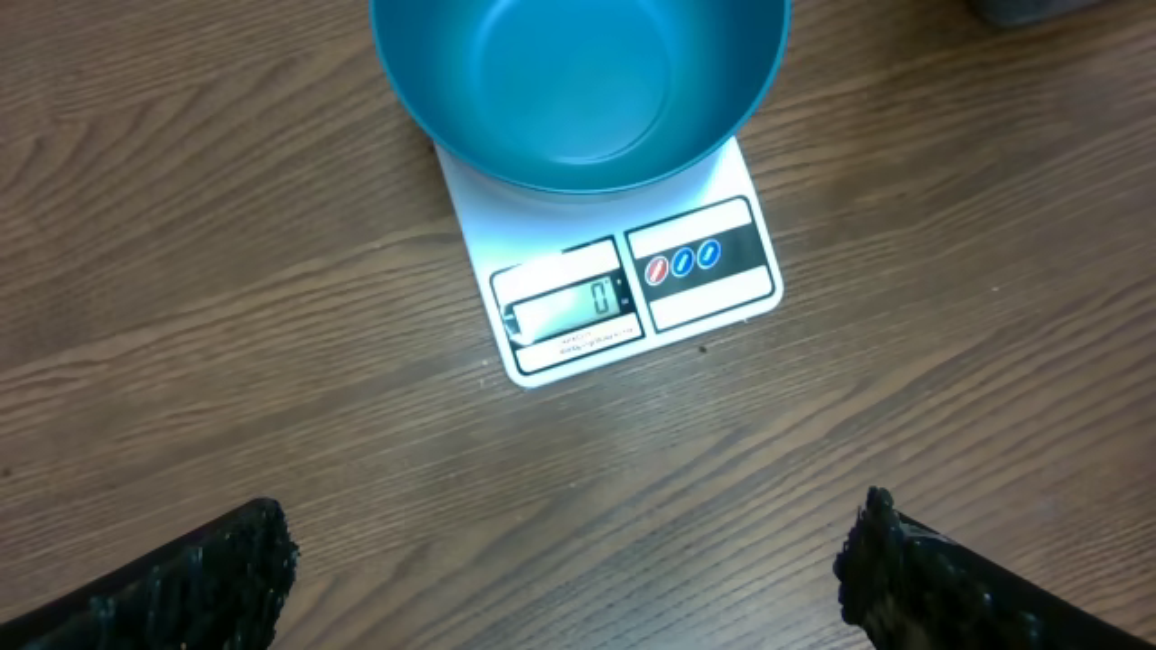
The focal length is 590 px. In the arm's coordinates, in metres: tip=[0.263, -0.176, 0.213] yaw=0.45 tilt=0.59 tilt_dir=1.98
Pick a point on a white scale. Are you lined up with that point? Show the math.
White scale: at (620, 271)
Spot straight below the gripper: (564, 444)
Error right in the picture ~ 0.027 m
Error up in the picture ~ 0.089 m
Picture right, in the arm's axes = (cos(yaw), sin(yaw)) = (cos(0.45), sin(0.45)) = (0.900, 0.435)
Picture up, in the arm's axes = (-sin(yaw), cos(yaw)) = (-0.435, 0.900)
Move = error right * picture right + error up * picture up = 0.027 * (0.900, 0.435) + 0.089 * (-0.435, 0.900) = (-0.014, 0.092) m
New position = tip + move = (0.263, -0.176) + (-0.014, 0.092) = (0.249, -0.084) m
Distance to move = sqrt((-0.014)**2 + 0.092**2) = 0.093 m
Lined up (within 0.02 m)? 0.093 >= 0.02, so no
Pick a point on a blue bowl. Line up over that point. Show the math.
Blue bowl: at (580, 92)
Spot straight below the gripper: (564, 444)
Error right in the picture ~ 0.004 m
Error up in the picture ~ 0.177 m
Picture right, in the arm's axes = (cos(yaw), sin(yaw)) = (cos(0.45), sin(0.45)) = (0.900, 0.435)
Picture up, in the arm's axes = (-sin(yaw), cos(yaw)) = (-0.435, 0.900)
Move = error right * picture right + error up * picture up = 0.004 * (0.900, 0.435) + 0.177 * (-0.435, 0.900) = (-0.073, 0.161) m
New position = tip + move = (0.263, -0.176) + (-0.073, 0.161) = (0.190, -0.015) m
Distance to move = sqrt((-0.073)**2 + 0.161**2) = 0.177 m
Already lined up (within 0.02 m)? 0.177 >= 0.02, so no
